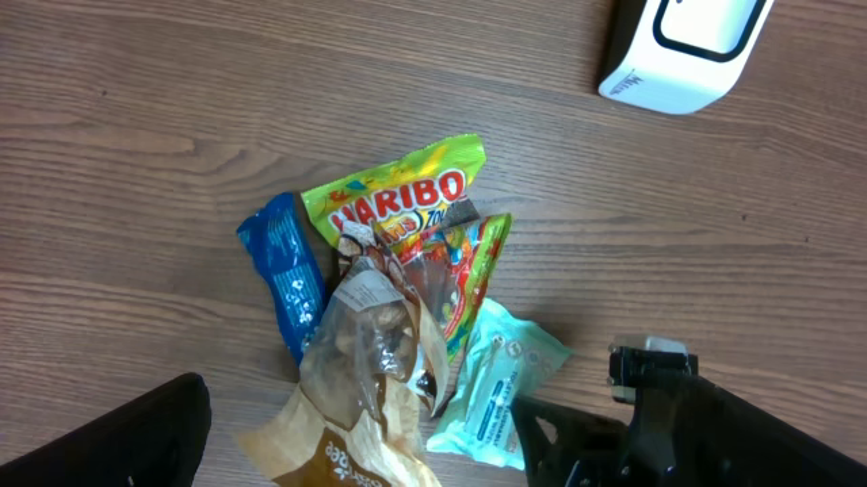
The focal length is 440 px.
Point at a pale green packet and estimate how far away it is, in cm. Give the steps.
Pixel: (516, 356)
Opposite edges: (475, 458), (530, 320)
Apparent size = √((530 - 475)² + (458 - 320)²) = 149 px
Real size ≈ 11.9 cm
Depth = focal length × real size / apparent size = 440 × 11.9 / 149 = 35.1 cm
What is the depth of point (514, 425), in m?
0.345
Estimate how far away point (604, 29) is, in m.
0.372
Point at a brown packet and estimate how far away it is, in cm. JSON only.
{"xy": [342, 438], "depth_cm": 27.7}
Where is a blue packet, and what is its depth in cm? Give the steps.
Pixel: (268, 230)
Opposite edges: (269, 287), (318, 266)
Apparent size = √((318 - 269)² + (287 - 266)²) = 53 px
Real size ≈ 3.7 cm
Depth = focal length × real size / apparent size = 440 × 3.7 / 53 = 30.7 cm
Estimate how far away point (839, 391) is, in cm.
41.5
